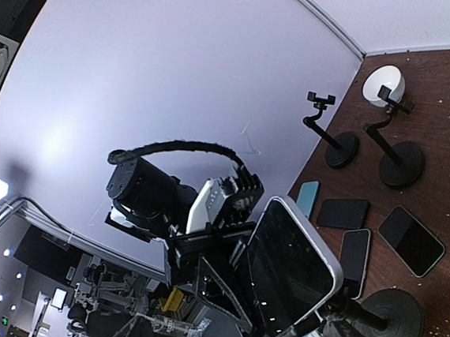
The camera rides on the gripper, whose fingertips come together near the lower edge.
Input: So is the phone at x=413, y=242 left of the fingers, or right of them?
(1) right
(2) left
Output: (1) right
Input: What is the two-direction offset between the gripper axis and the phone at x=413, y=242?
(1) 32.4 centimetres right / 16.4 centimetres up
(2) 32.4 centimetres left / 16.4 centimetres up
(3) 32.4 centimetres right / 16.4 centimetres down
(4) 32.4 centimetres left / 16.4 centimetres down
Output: (3) 32.4 centimetres right / 16.4 centimetres down
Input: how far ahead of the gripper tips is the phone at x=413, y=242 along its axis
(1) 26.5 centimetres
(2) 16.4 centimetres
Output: (1) 26.5 centimetres
